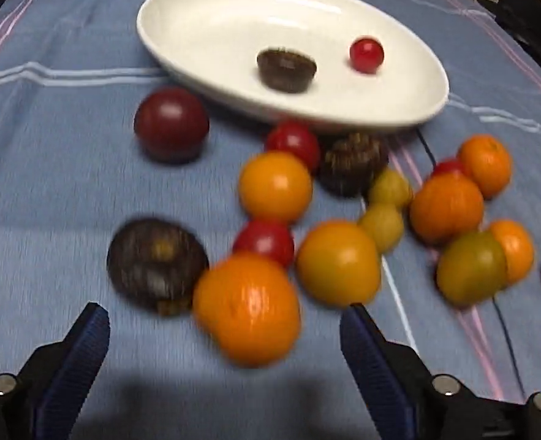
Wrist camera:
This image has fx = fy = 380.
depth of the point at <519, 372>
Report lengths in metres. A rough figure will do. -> approximately 0.17 meters
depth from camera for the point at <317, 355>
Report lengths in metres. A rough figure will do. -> approximately 0.16 meters
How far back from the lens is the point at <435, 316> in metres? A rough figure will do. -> approximately 0.18 meters
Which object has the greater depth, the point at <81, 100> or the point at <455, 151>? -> the point at <455, 151>
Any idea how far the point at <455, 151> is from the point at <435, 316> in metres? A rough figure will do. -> approximately 0.15 meters
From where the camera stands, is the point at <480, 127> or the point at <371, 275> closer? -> the point at <371, 275>
